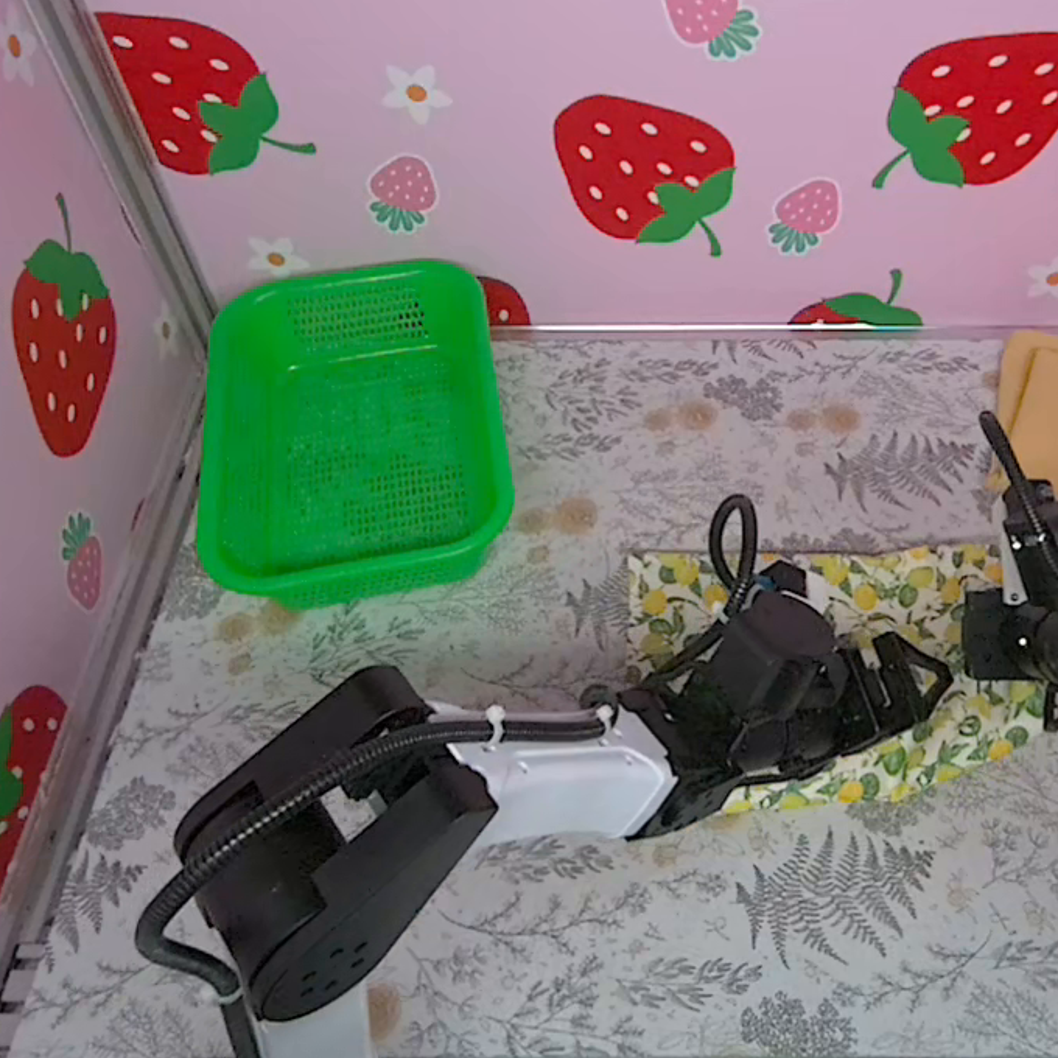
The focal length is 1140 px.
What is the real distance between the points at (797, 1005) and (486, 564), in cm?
45.7
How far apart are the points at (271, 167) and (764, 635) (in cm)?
73.1
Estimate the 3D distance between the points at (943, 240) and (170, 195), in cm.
78.3
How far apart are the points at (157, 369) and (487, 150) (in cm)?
41.9
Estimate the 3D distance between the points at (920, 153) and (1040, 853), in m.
0.65
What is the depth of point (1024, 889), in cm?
86.6
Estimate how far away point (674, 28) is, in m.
1.01
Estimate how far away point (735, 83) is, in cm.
104.6
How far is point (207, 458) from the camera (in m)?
1.02
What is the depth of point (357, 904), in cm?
46.6
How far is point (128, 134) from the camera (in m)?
1.05
